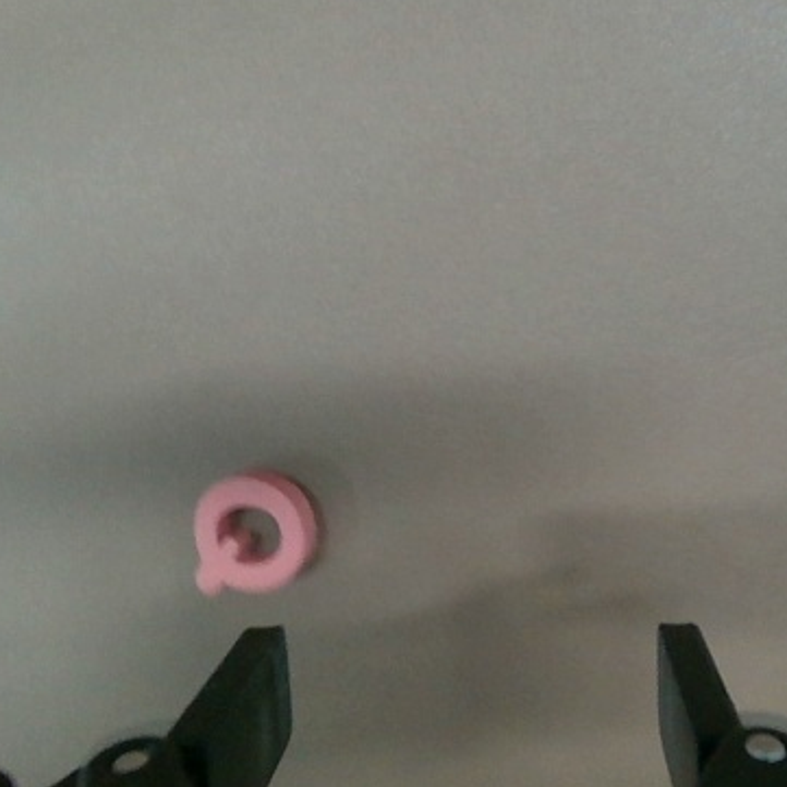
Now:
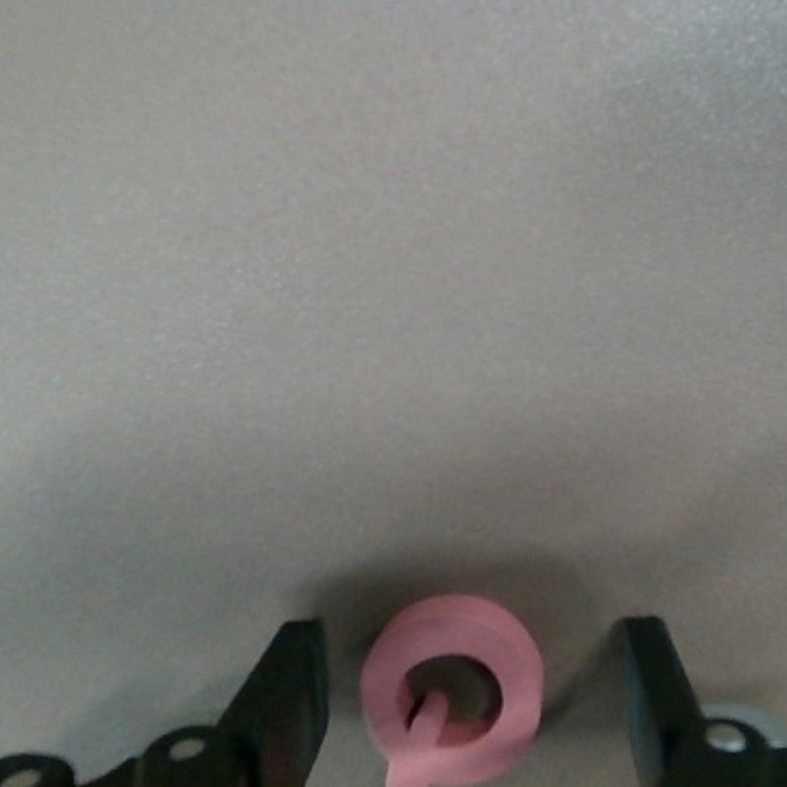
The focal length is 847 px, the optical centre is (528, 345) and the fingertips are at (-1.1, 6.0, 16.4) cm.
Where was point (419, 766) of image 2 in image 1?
[221, 570]
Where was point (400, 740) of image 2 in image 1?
[212, 551]
